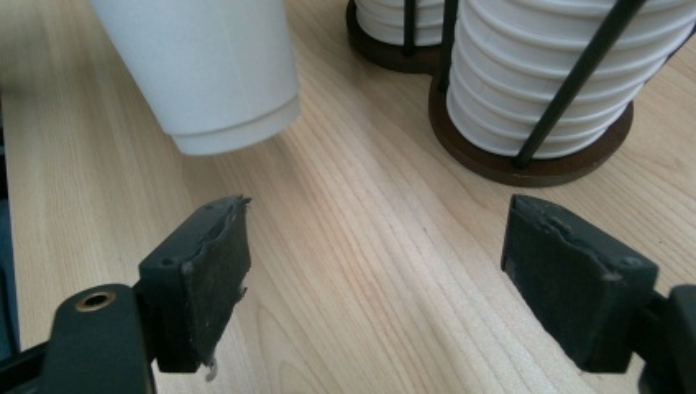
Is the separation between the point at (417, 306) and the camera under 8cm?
No
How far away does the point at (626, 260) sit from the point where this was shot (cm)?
6.3cm
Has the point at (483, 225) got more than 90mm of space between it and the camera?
Yes
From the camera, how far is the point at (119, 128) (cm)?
25.7cm
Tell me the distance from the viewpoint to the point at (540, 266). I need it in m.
0.081m
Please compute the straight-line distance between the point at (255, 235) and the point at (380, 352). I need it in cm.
9.2cm
